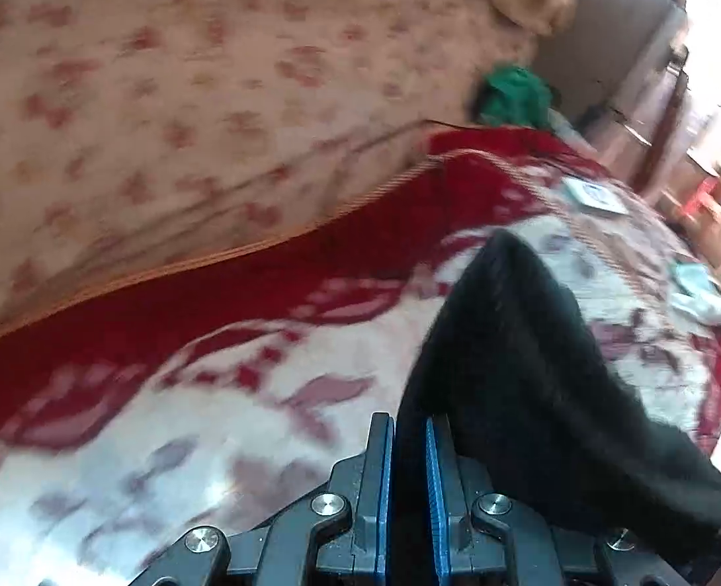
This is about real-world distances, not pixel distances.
the spot at <684, 427> to the spot at <697, 371> dist:
0.077 meters.
measured depth of the spot at <169, 513>:
0.191 meters.
the spot at <697, 371> vs the spot at <524, 16> nearer:
The spot at <697, 371>.
the spot at <684, 427> range from camera:
0.291 meters.
the spot at <493, 211> rearward offset from the spot at <158, 238>:
0.123 meters.
